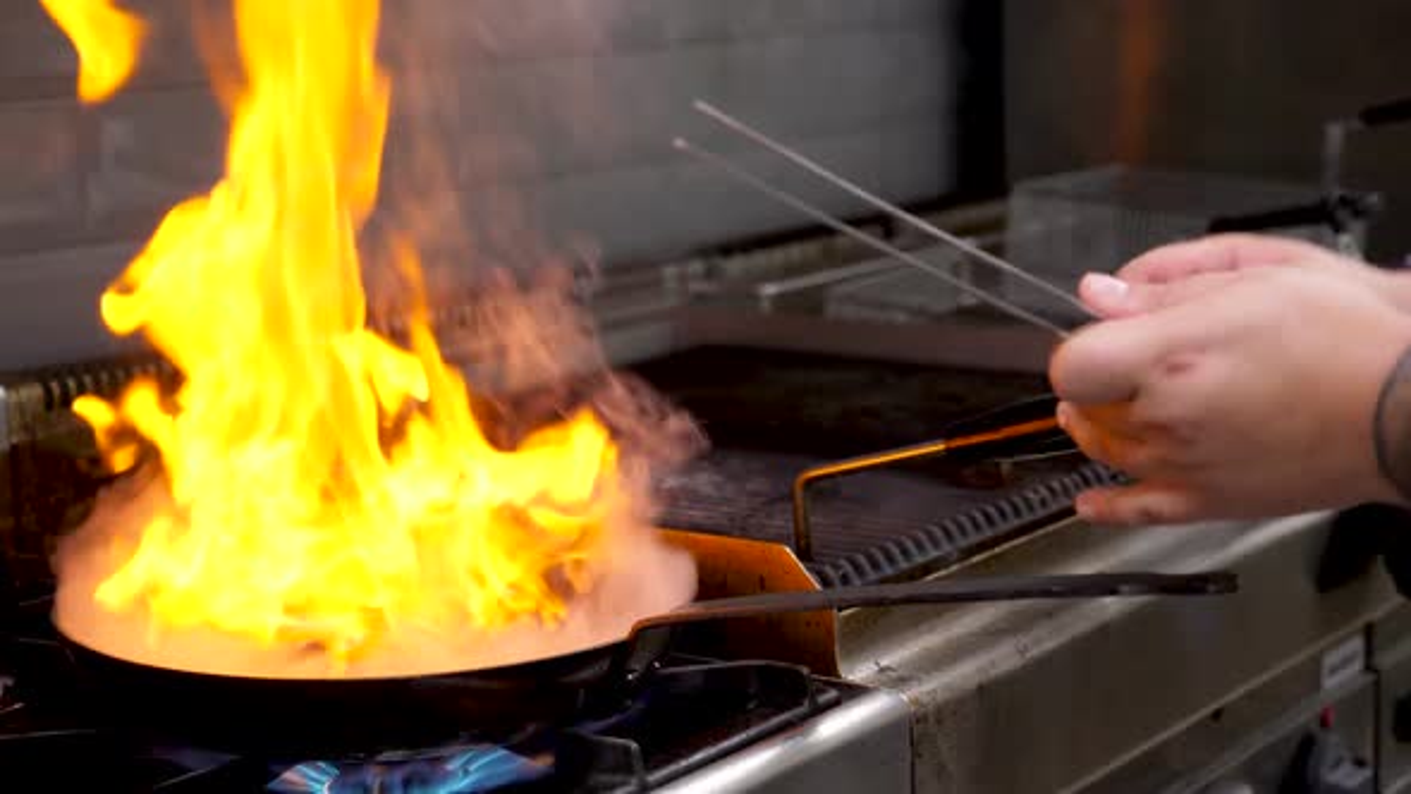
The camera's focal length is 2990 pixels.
Give me the depth of the frying pan located at (491,687). Use centimeters. 119
Which is larger in absolute terms, the pan handle located at (945,596) or the frying pan located at (491,687)? frying pan
